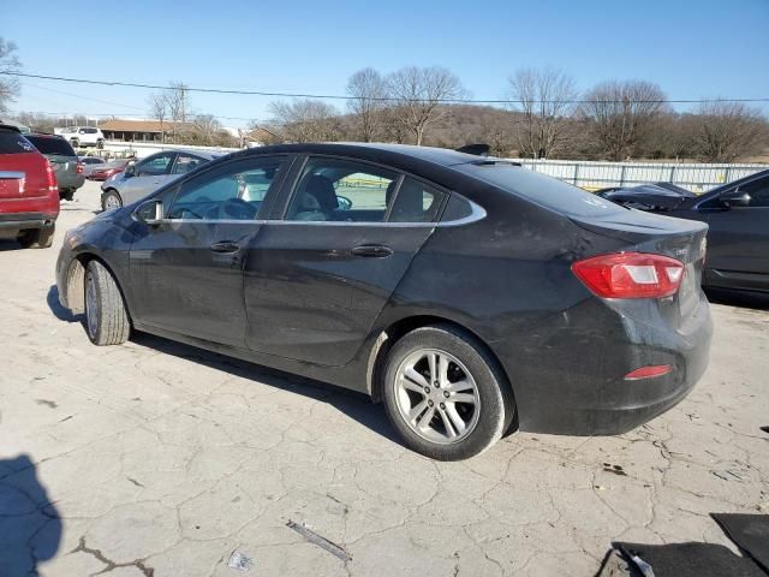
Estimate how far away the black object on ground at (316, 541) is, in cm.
246.9
